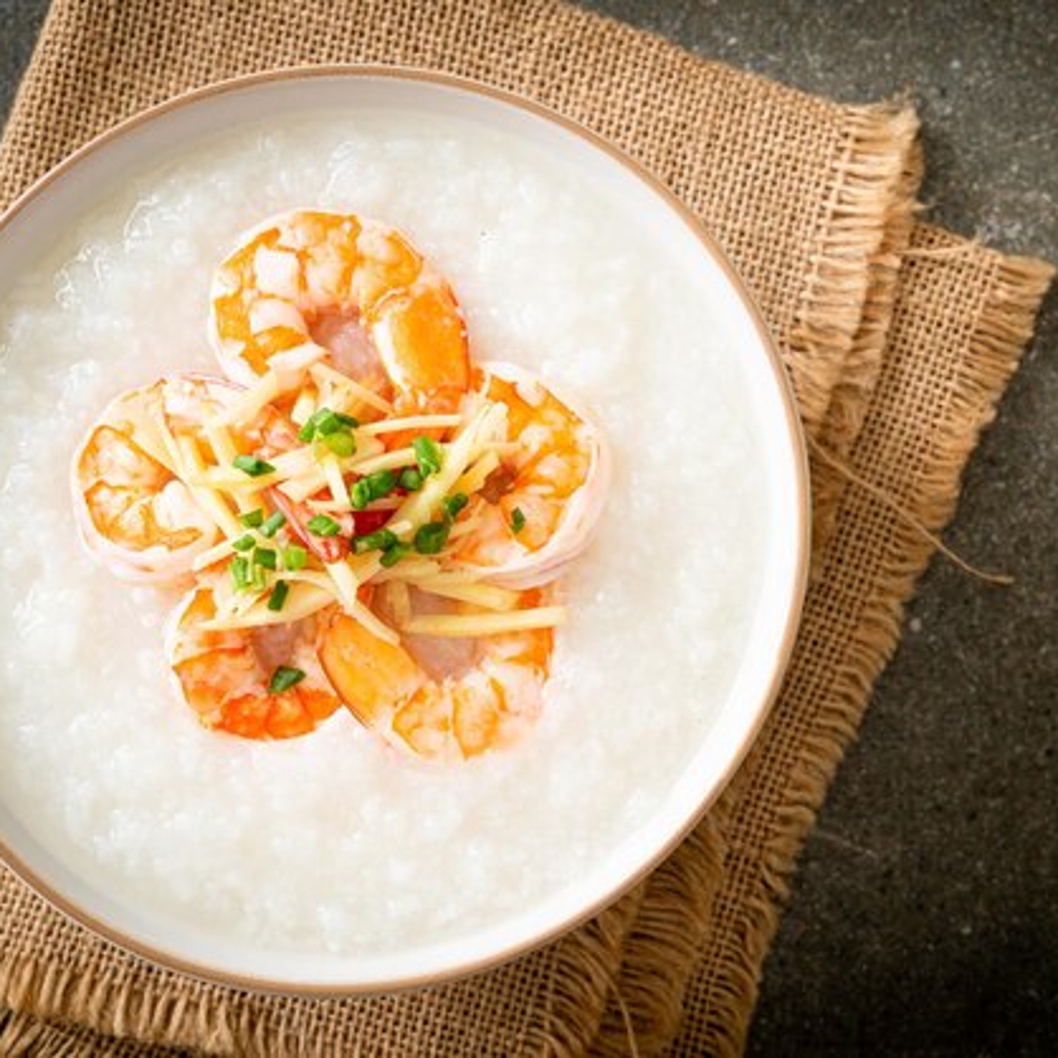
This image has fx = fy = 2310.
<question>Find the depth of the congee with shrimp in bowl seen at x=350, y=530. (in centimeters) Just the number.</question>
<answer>40.8</answer>
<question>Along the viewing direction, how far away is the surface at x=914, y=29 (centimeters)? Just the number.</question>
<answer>49.5</answer>
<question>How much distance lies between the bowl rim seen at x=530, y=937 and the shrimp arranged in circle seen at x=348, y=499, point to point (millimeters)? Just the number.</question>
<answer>87</answer>
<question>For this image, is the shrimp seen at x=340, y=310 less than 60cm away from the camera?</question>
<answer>Yes.</answer>
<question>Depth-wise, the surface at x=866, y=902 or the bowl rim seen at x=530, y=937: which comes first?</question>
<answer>bowl rim seen at x=530, y=937</answer>
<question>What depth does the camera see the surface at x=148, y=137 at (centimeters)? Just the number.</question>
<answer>42.3</answer>
